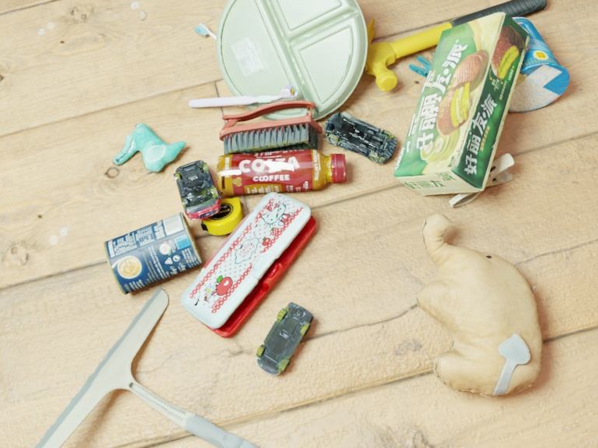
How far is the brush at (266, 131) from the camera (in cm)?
100.8
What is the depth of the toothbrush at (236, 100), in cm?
103.0
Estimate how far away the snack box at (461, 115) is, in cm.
95.3
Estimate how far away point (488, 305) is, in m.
0.823
